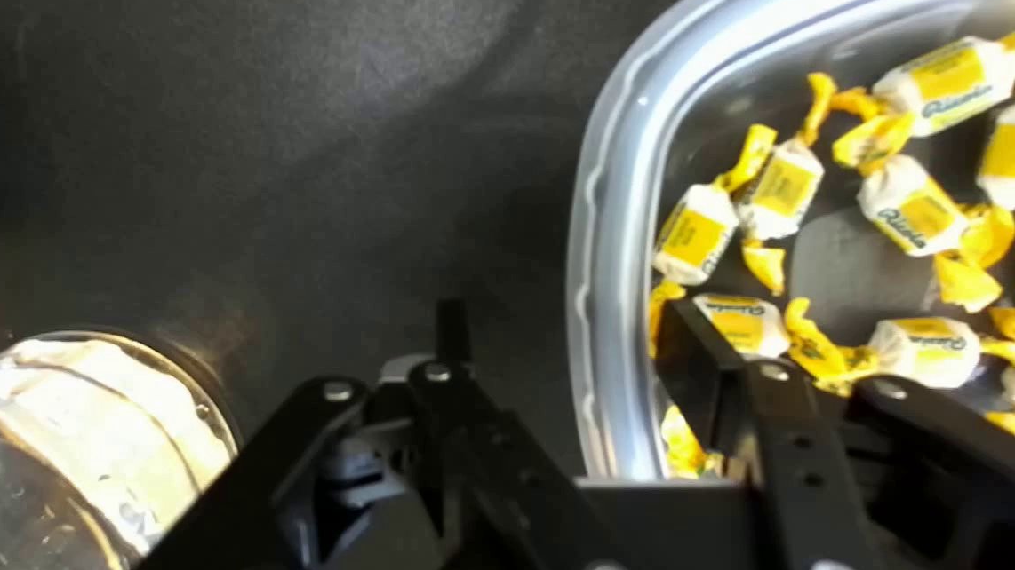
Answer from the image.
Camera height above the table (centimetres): 18.2
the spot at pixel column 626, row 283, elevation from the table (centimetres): 5.3
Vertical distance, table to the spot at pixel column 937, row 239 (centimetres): 1.8
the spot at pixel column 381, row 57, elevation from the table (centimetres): 0.0
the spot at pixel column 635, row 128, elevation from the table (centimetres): 5.4
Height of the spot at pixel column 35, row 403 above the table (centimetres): 4.2
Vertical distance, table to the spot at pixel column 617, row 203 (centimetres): 5.4
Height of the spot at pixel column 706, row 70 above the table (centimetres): 5.1
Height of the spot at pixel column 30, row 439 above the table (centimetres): 5.0
